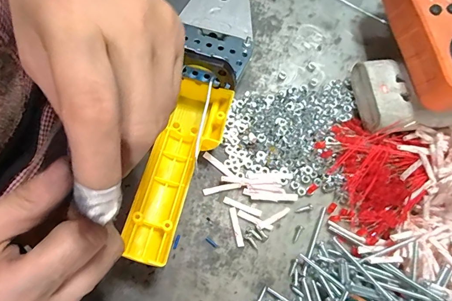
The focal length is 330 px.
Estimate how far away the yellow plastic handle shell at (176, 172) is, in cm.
24.8
